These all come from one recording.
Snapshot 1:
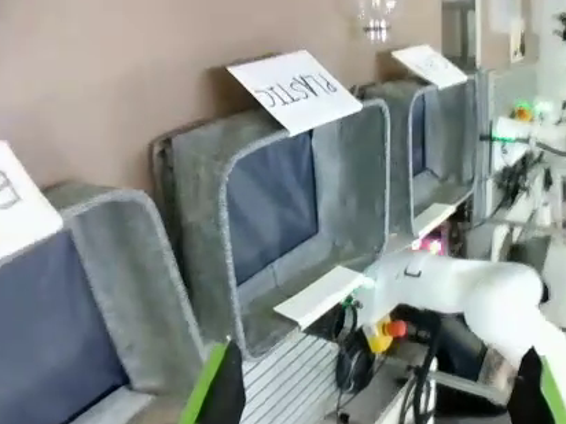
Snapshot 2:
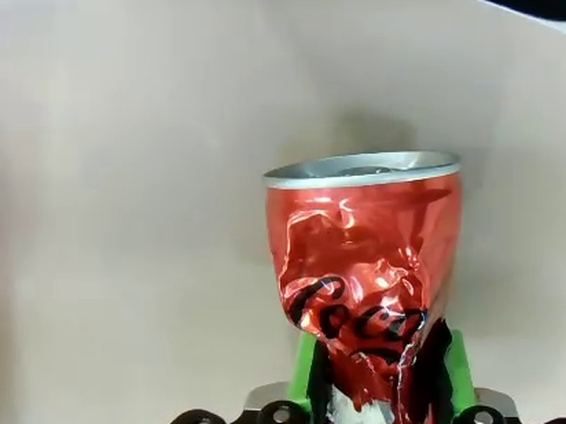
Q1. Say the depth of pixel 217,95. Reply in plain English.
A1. Close to 15.0 cm.

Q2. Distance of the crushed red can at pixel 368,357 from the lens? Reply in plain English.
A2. Maybe 12.2 cm.

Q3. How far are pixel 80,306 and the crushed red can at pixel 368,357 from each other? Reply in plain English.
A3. About 10.7 cm.

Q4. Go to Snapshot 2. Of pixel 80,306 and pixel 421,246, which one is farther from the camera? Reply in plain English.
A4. Looks like pixel 80,306.

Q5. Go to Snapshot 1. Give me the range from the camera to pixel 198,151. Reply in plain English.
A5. Pixel 198,151 sits about 42.6 cm away.

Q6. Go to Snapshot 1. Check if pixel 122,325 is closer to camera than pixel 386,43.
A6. Yes.

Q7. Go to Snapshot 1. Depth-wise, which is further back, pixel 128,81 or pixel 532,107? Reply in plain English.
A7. Pixel 532,107.

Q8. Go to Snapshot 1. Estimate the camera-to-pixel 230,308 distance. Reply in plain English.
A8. Close to 44.5 cm.

